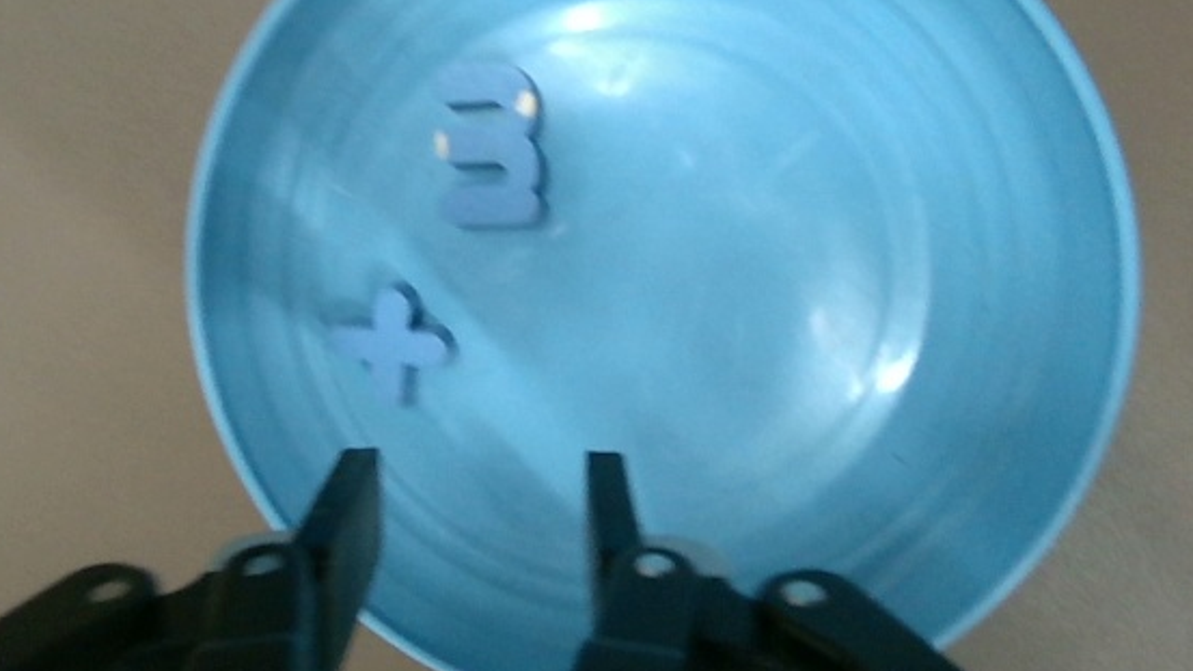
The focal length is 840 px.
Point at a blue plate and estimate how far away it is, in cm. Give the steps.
Position in the image: (956, 117)
Edge pixels: (193, 328), (1125, 174)
Size in pixels = sqrt((1125 - 193)^2 + (328 - 174)^2) = 945 px
Actual size ≈ 19.7 cm
Distance from the camera = focal length * actual size / size in pixels = 840 * 19.7 / 945 = 17.5 cm
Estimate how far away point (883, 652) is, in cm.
9.7
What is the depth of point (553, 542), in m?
0.209
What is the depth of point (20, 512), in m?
0.239
